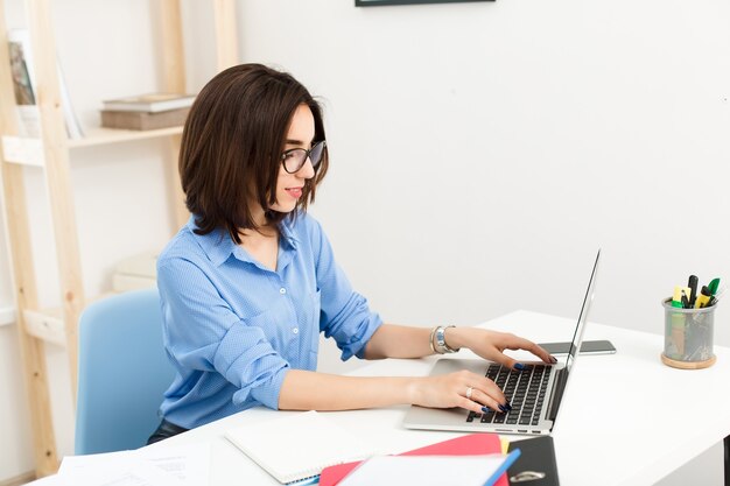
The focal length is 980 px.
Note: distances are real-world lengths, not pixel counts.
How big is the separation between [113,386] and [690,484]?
4.50 ft

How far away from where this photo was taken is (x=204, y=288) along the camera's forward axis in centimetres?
173

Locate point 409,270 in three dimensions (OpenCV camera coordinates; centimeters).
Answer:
(13, 8, 291)

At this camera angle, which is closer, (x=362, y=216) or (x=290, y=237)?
(x=290, y=237)

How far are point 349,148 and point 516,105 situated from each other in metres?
0.61

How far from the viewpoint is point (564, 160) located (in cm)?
250

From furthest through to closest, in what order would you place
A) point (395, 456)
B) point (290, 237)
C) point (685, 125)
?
point (685, 125) → point (290, 237) → point (395, 456)

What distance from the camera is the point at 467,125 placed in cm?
269

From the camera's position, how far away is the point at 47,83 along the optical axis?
2670mm

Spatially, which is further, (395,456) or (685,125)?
(685,125)

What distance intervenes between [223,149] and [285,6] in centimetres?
144

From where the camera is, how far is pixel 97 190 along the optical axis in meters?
3.17

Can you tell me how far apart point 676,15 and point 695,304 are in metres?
0.79

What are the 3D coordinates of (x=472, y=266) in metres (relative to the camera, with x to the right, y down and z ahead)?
(0.30, 0.07, 2.74)

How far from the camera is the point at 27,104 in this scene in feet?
9.36

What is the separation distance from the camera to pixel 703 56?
2205 mm

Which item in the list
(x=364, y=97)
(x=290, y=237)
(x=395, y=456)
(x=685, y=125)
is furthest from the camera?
(x=364, y=97)

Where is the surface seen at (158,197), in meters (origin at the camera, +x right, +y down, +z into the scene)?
(-0.71, -0.16, 3.36)

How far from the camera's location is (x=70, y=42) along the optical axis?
3.06m

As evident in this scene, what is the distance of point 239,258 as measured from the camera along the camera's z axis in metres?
1.79

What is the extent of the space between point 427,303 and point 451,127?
523mm

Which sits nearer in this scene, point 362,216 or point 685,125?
point 685,125

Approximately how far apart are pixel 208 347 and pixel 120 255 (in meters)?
1.64
